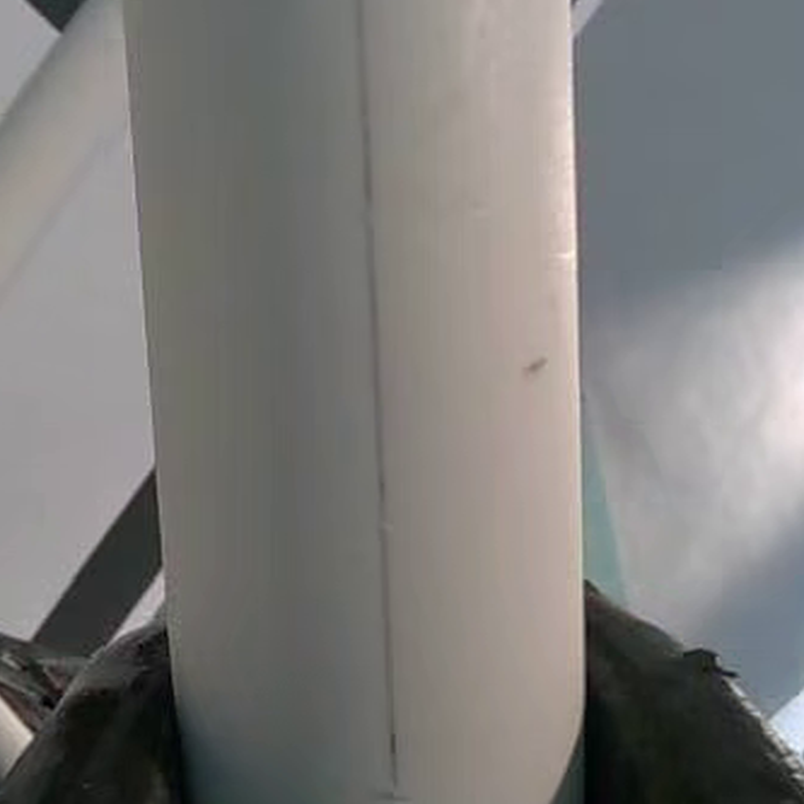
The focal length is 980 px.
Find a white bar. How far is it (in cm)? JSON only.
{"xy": [351, 124], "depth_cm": 6.3}
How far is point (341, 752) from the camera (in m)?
0.068
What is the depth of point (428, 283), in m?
0.064
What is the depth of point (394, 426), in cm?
6.5
